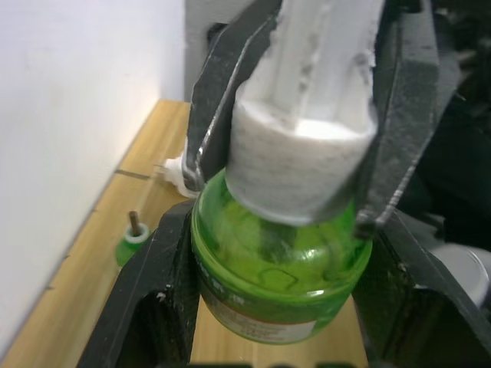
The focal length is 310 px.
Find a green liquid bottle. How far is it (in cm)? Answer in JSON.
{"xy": [276, 284], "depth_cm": 5.9}
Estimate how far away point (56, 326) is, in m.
0.273
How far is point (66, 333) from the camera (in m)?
0.270
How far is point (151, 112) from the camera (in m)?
0.554
